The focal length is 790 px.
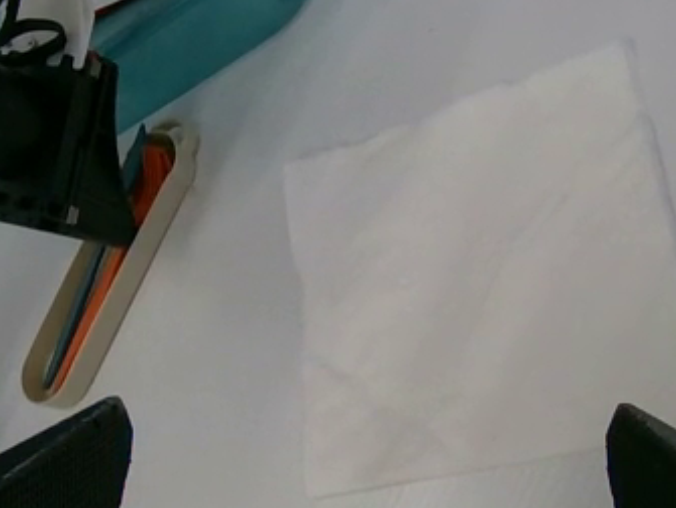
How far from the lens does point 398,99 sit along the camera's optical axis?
457 millimetres

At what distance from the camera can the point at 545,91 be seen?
407 mm

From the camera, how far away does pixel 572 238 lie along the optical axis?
371mm

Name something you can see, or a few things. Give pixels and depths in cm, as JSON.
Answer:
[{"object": "slim beige holder", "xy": [71, 357], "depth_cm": 50.9}, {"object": "paper napkin", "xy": [499, 291], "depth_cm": 38.2}]

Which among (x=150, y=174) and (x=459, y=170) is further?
(x=150, y=174)

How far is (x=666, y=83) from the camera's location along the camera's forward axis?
37.4 cm

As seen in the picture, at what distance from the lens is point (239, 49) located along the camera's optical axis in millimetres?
531

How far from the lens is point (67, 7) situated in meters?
0.417

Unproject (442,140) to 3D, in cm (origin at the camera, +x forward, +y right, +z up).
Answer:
(43.1, 5.7, 6.1)

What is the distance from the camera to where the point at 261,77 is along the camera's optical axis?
52.3 centimetres

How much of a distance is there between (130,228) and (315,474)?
199 millimetres

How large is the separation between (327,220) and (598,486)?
209 millimetres

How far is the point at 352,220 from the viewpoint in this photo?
0.445m

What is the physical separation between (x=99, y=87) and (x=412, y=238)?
0.189 m

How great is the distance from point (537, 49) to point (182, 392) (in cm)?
27.7

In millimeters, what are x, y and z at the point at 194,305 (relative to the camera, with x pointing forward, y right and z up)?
(486, -87, -32)

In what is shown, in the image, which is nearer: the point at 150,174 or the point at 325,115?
the point at 325,115

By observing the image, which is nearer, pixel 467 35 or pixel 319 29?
pixel 467 35
